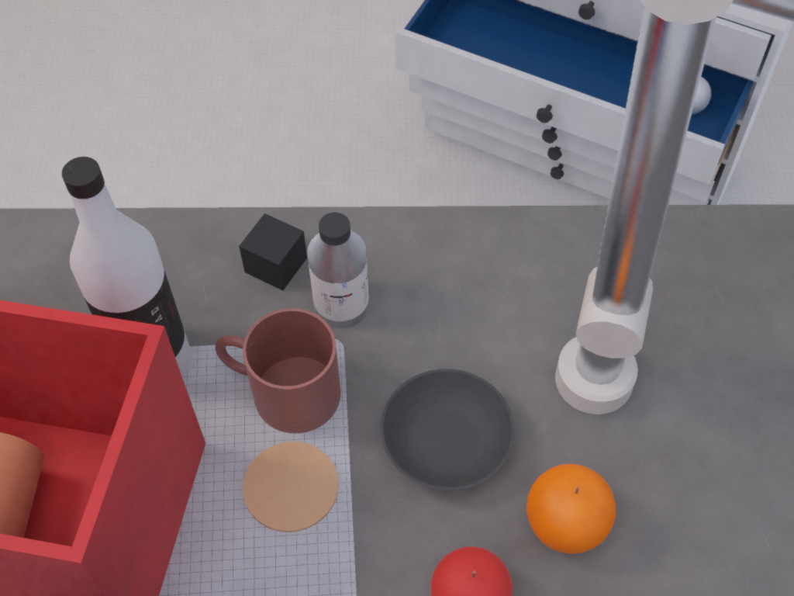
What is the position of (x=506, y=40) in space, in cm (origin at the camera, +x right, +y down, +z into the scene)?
(19.7, -46.1, 196.1)

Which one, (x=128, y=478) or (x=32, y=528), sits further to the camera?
(x=32, y=528)

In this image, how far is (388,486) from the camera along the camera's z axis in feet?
3.426

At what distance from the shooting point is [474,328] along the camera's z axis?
3.735 ft

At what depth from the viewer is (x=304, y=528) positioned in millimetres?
1017

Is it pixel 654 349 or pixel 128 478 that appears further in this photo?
pixel 654 349

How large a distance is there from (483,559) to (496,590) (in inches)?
1.12

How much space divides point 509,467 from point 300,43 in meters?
1.577

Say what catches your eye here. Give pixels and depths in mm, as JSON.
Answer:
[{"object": "bottle", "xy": [119, 260], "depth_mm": 930}, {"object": "cube", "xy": [273, 251], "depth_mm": 1133}]

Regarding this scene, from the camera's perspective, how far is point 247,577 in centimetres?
99.5

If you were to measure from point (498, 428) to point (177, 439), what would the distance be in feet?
1.006

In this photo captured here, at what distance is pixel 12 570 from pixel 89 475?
8.75 inches

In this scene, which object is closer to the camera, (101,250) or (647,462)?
(101,250)

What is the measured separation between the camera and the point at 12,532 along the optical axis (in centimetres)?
95.5

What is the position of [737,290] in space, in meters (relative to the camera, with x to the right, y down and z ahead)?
(0.361, -0.008, 1.162)

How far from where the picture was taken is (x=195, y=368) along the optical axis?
1113 millimetres

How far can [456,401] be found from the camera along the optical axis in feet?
3.557

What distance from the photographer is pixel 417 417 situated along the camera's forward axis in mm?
1077
